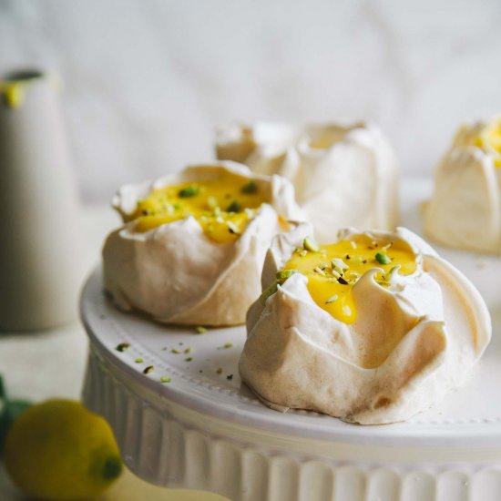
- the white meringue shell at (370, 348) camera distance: 17.1 inches
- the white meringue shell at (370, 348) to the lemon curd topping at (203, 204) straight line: 5.3 inches
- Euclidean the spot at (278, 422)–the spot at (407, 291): 2.5 inches
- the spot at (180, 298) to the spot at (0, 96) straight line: 10.2 inches
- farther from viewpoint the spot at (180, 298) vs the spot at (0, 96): the spot at (0, 96)
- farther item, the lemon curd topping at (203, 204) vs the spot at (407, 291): the lemon curd topping at (203, 204)
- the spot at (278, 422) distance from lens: 16.7 inches
